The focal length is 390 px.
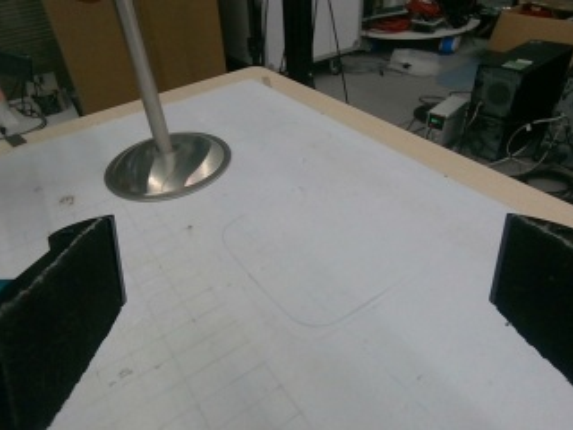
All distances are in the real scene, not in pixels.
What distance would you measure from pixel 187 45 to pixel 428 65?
4.839ft

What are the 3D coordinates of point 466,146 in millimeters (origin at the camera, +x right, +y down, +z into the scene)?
(720, -277, 1600)

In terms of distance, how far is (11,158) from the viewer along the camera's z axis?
1.612 ft

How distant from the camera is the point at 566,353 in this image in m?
0.075

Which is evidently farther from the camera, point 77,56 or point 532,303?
point 77,56

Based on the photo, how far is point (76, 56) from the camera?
1620 millimetres

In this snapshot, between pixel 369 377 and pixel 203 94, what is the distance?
514mm

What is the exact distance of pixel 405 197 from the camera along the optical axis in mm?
378

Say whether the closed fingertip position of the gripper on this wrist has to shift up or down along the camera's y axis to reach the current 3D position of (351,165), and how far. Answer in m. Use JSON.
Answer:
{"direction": "up", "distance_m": 0.060}

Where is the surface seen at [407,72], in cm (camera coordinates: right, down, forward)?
(73.5, -87.0, 241.3)

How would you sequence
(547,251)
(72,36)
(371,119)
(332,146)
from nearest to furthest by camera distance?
(547,251) → (332,146) → (371,119) → (72,36)

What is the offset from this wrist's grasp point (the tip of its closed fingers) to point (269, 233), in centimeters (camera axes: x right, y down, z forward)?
(-1.8, 1.0, 23.5)

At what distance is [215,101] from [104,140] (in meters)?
0.175

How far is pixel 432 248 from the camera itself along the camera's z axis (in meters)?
0.325

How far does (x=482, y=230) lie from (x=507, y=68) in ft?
4.351

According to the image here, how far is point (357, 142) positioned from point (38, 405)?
0.443 m

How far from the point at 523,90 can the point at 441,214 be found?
1347 mm

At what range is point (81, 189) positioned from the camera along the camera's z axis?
0.422 m

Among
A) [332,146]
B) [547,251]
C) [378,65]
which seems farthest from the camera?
[378,65]

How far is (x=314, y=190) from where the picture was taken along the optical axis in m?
0.396

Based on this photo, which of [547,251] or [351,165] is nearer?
[547,251]

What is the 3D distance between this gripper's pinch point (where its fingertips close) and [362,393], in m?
0.162

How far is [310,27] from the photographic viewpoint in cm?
137.4

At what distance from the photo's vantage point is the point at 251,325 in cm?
27.3

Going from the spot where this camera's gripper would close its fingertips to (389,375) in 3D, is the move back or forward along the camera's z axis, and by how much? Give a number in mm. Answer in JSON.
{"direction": "forward", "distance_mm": 129}

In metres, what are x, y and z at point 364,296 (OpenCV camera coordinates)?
(0.057, 0.060, 0.289)

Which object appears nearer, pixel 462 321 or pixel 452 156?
pixel 462 321
